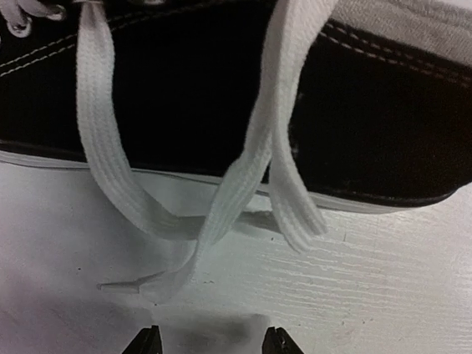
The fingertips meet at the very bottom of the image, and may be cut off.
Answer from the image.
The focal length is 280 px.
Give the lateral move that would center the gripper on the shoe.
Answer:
3.5 centimetres right
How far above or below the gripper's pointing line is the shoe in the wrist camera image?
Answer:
7.8 centimetres up
